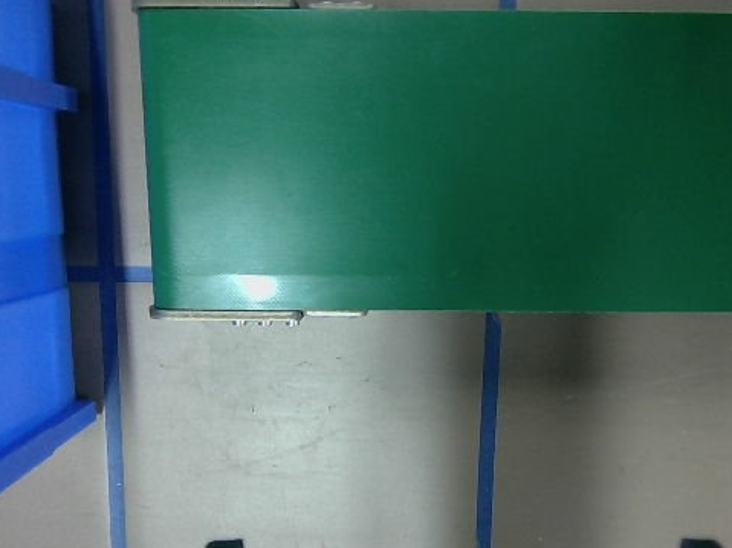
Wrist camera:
20 cm: is pixel (376, 45) farther than that from the camera?
yes
Depth estimate for pixel (599, 441), please.
44.1 cm
Distance of pixel (121, 186) relative to pixel (720, 81)?
34.0 cm
I'd like to know the distance between pixel (693, 159) and pixel (599, 441).
19.0 cm
What distance separates pixel (720, 81) from the camera?
34.4 cm
What is the true 3D distance from pixel (268, 237) to pixel (362, 40)?
10.9 cm
